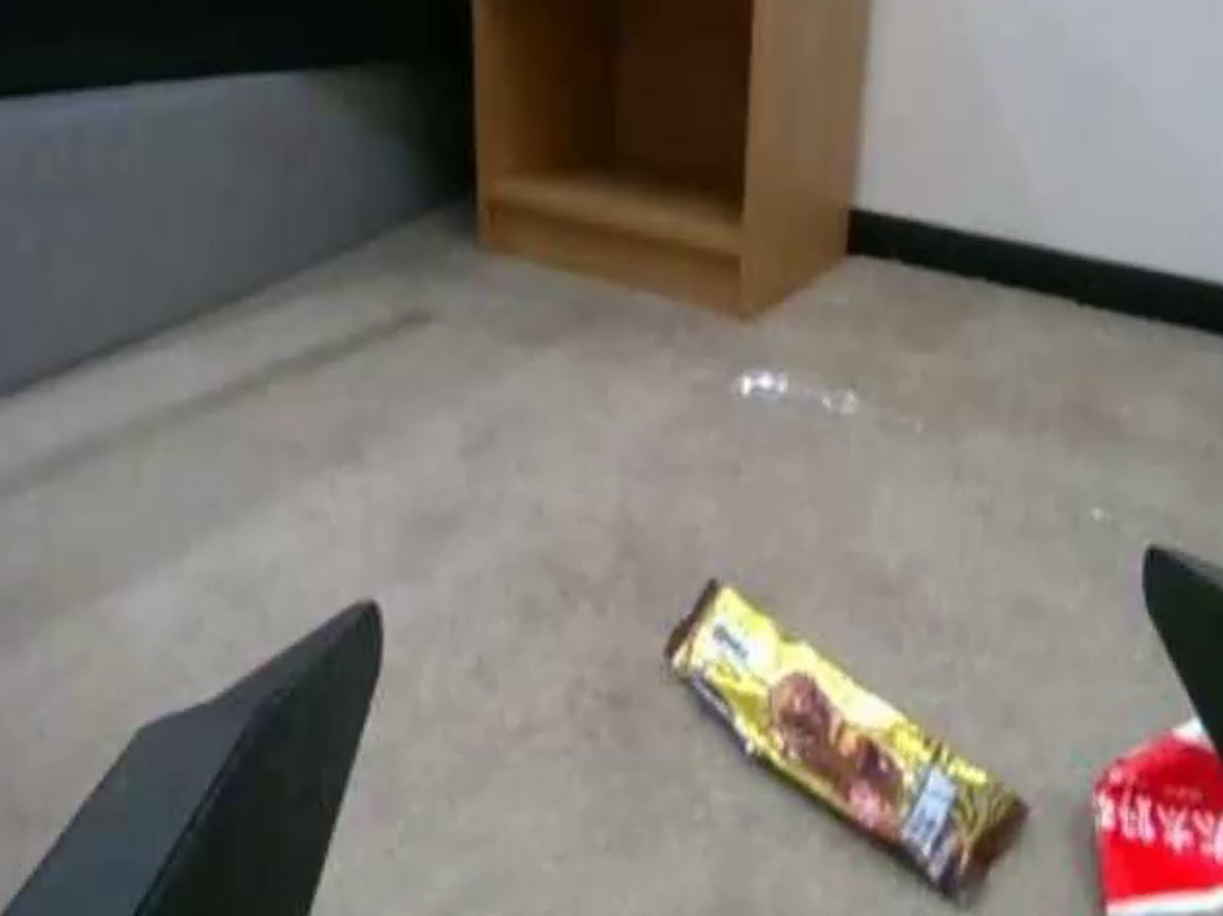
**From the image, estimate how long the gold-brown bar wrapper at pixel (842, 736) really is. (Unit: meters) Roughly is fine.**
0.20 meters

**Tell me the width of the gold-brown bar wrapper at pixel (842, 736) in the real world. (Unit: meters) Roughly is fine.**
0.07 meters

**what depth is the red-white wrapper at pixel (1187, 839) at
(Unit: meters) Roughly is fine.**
0.46 meters

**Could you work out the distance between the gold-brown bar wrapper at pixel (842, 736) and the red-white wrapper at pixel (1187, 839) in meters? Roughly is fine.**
0.17 meters

